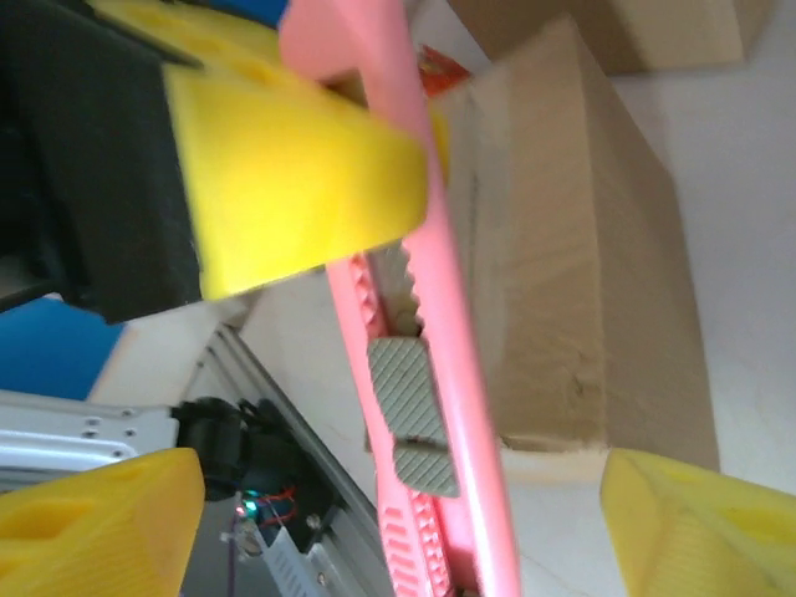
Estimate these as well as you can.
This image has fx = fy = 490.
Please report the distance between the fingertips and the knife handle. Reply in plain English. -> My estimate: 1.2 centimeters.
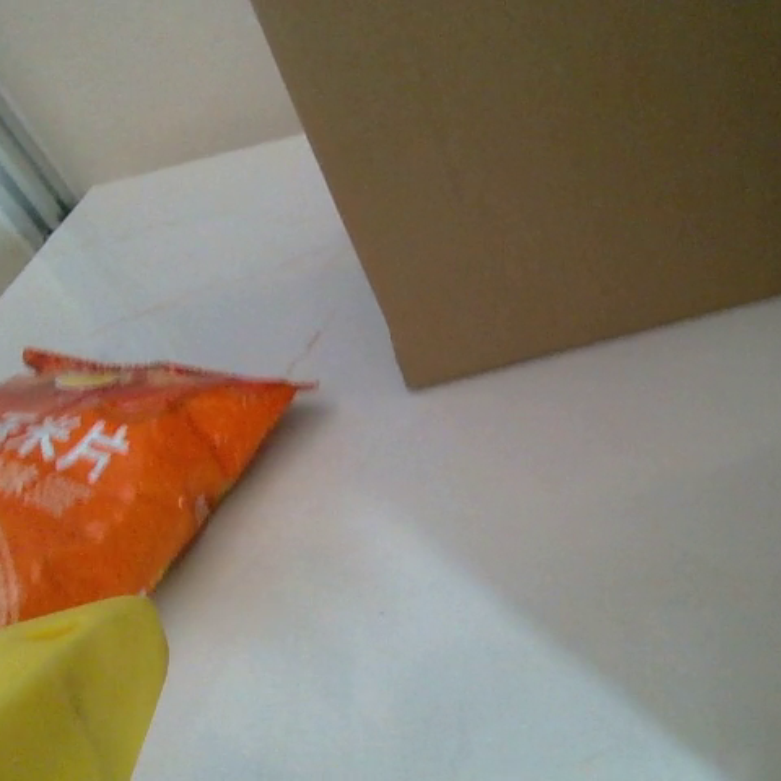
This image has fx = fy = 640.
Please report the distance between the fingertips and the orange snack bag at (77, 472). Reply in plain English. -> My estimate: 13.2 centimeters.
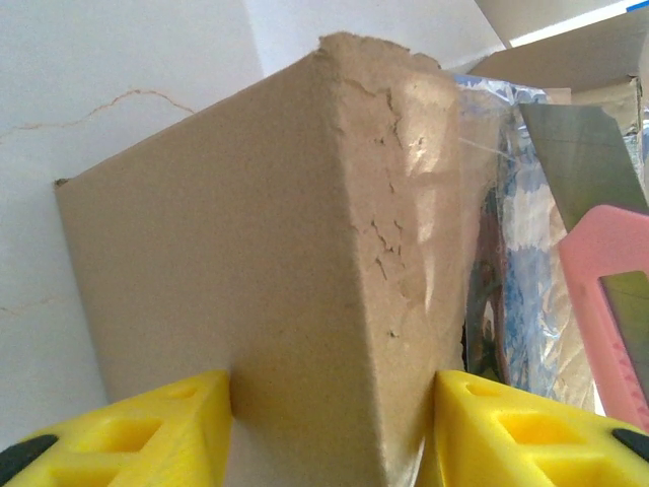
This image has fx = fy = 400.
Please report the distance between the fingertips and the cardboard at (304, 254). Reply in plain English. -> My estimate: 4.2 centimeters.
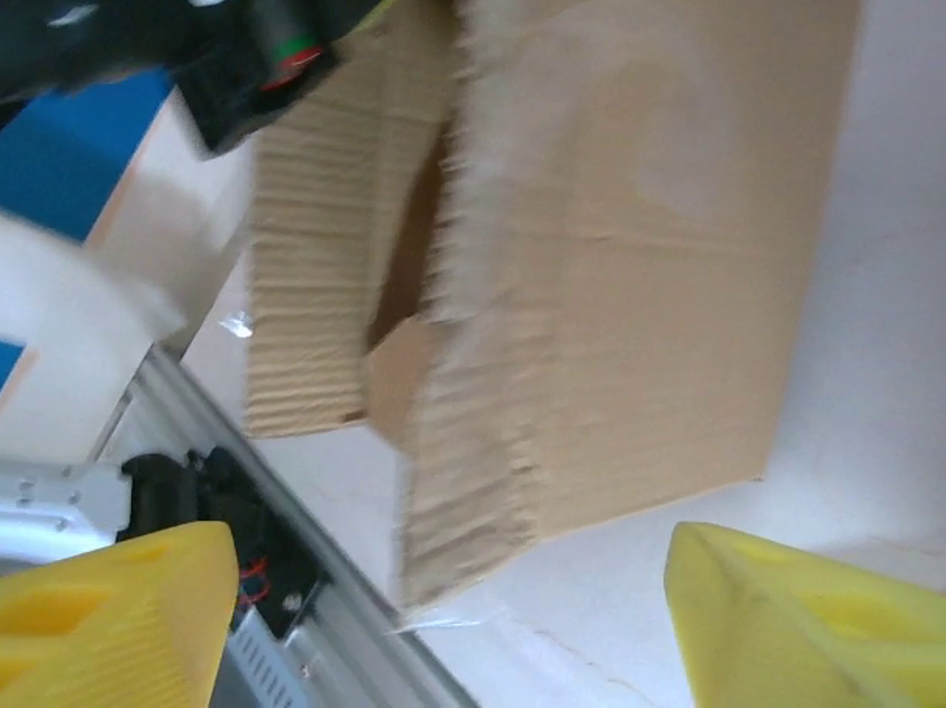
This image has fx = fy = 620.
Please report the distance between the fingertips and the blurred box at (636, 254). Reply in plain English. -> My estimate: 13.9 centimeters.
